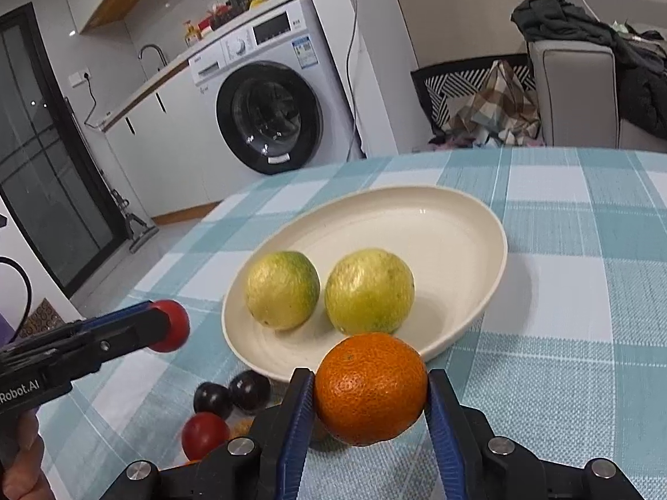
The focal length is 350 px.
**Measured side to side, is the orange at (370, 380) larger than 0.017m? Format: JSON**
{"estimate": true}

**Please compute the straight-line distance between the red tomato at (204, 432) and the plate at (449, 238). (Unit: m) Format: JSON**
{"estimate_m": 0.204}

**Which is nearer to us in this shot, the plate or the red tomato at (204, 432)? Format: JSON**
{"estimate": "red tomato"}

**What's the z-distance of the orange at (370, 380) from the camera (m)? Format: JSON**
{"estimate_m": 0.101}

